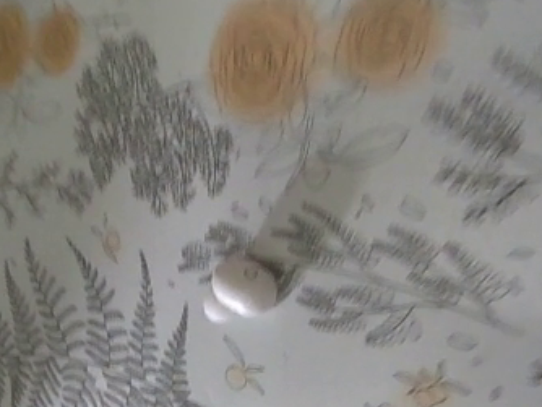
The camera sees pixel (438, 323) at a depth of 17.2 cm.
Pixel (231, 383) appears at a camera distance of 21.0 cm.
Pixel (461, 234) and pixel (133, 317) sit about 12.6 cm from each other.
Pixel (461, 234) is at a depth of 16.9 cm.
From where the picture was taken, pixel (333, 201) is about 19.0 cm away.
